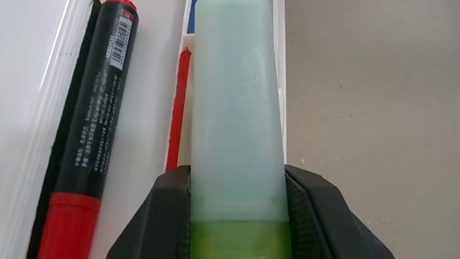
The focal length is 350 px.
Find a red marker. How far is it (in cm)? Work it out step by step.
Pixel: (84, 148)
Edges: (66, 140), (111, 151)
Size in the image = √((111 - 66)² + (151 - 140)²) = 46 px
Actual size ≈ 1.7 cm
Distance = focal length · actual size / size in the image = 350 · 1.7 / 46 = 12.9 cm
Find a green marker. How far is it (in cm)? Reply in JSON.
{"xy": [233, 202], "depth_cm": 8.6}
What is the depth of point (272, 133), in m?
0.10
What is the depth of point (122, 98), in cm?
15.4
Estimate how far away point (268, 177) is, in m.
0.09
